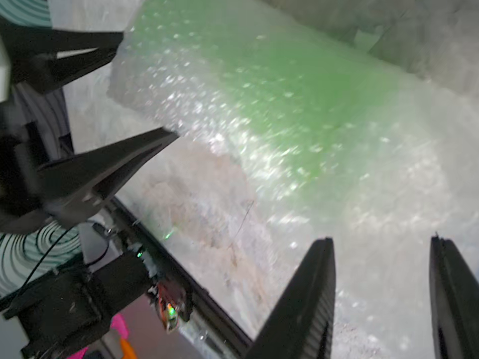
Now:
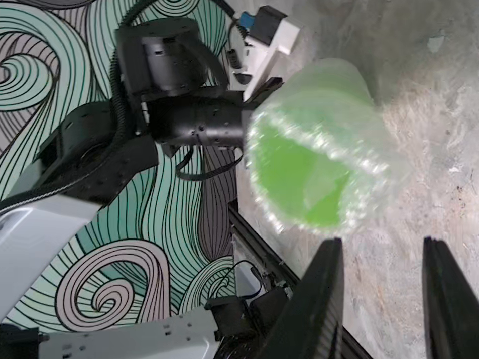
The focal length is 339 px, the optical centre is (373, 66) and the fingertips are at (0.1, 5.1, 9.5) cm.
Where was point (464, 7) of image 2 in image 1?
[418, 6]
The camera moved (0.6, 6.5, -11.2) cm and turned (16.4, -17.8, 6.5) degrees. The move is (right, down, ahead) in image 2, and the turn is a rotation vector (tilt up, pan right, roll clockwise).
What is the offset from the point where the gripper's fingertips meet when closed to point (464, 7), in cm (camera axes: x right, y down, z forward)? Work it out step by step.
In image 1: (418, 6)
Lens distortion: small
With the camera's turn undone = (418, 6) rotated by (-16.4, 17.8, -6.5) degrees = (531, 92)
Shift in y = 92 − 7 = 85 px
Pixels from centre = 92 − 66 = 26 px
Depth = (focal length × move down − pixels from centre × move ahead) ÷ shift = (339 × 6.5 − 26 × (-11.2)) ÷ 85 = (2203.5 − (-291.2)) ÷ 85 = 2494.7 ÷ 85 = 29.3 cm
Right of the camera ≈ 7.9 cm
Down from the camera ≈ -4.8 cm
Offset = (right, down, depth) − fingertips = (7.9, -4.8, 29.3) − (0.1, 5.1, 9.5) = (7.8, -9.9, 19.8) cm
Between the fingers? no
